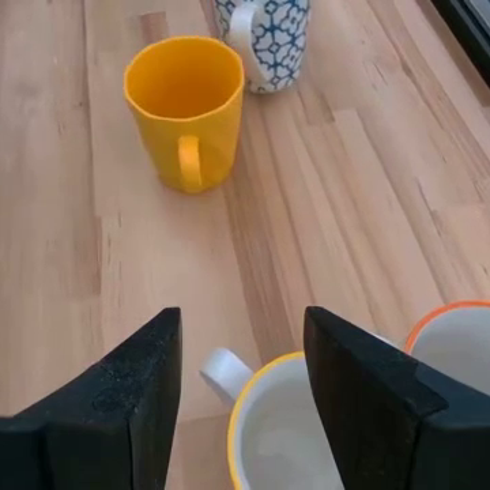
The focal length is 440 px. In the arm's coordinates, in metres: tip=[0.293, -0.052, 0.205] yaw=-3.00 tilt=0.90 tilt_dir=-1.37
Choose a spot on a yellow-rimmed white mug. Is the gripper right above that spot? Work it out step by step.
Yellow-rimmed white mug: at (281, 458)
Where the gripper would land: (250, 408)
Error right in the image ≈ 0.018 m
Error up in the image ≈ -0.015 m
Image right, in the arm's axes = (cos(yaw), sin(yaw)) = (cos(-3.00), sin(-3.00)) = (-0.990, -0.141)
Image up, in the arm's axes = (-sin(yaw), cos(yaw)) = (0.141, -0.990)
Move = error right × image right + error up × image up = 0.018 × (-0.990, -0.141) + (-0.015) × (0.141, -0.990) = (-0.020, 0.012) m
Goal = tip + move = (0.293, -0.052) + (-0.020, 0.012) = (0.273, -0.040) m
Length of the move = √((-0.020)² + 0.012²) = 0.023 m
Lined up (within 0.02 m)? 0.023 ≥ 0.02, so no
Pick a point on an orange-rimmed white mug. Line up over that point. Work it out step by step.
Orange-rimmed white mug: at (477, 339)
Where the gripper would land: (250, 408)
Error right in the image ≈ 0.119 m
Error up in the image ≈ 0.035 m
Image right, in the arm's axes = (cos(yaw), sin(yaw)) = (cos(-3.00), sin(-3.00)) = (-0.990, -0.141)
Image up, in the arm's axes = (-sin(yaw), cos(yaw)) = (0.141, -0.990)
Move = error right × image right + error up × image up = 0.119 × (-0.990, -0.141) + 0.035 × (0.141, -0.990) = (-0.113, -0.051) m
Goal = tip + move = (0.293, -0.052) + (-0.113, -0.051) = (0.180, -0.103) m
Length of the move = √((-0.113)² + (-0.051)²) = 0.124 m
Lined up to begin with (within 0.02 m)? 0.124 ≥ 0.02, so no
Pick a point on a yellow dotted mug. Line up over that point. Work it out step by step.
Yellow dotted mug: at (184, 74)
Where the gripper would land: (250, 408)
Error right in the image ≈ -0.042 m
Error up in the image ≈ 0.263 m
Image right, in the arm's axes = (cos(yaw), sin(yaw)) = (cos(-3.00), sin(-3.00)) = (-0.990, -0.141)
Image up, in the arm's axes = (-sin(yaw), cos(yaw)) = (0.141, -0.990)
Move = error right × image right + error up × image up = -0.042 × (-0.990, -0.141) + 0.263 × (0.141, -0.990) = (0.079, -0.254) m
Goal = tip + move = (0.293, -0.052) + (0.079, -0.254) = (0.372, -0.306) m
Length of the move = √(0.079² + (-0.254)²) = 0.266 m
Lined up to begin with (within 0.02 m)? 0.266 ≥ 0.02, so no
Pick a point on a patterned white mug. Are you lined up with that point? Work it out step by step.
Patterned white mug: at (262, 25)
Where the gripper would land: (250, 408)
Error right in the image ≈ 0.021 m
Error up in the image ≈ 0.292 m
Image right, in the arm's axes = (cos(yaw), sin(yaw)) = (cos(-3.00), sin(-3.00)) = (-0.990, -0.141)
Image up, in the arm's axes = (-sin(yaw), cos(yaw)) = (0.141, -0.990)
Move = error right × image right + error up × image up = 0.021 × (-0.990, -0.141) + 0.292 × (0.141, -0.990) = (0.020, -0.292) m
Goal = tip + move = (0.293, -0.052) + (0.020, -0.292) = (0.313, -0.344) m
Length of the move = √(0.020² + (-0.292)²) = 0.293 m
Lined up (within 0.02 m)? 0.293 ≥ 0.02, so no
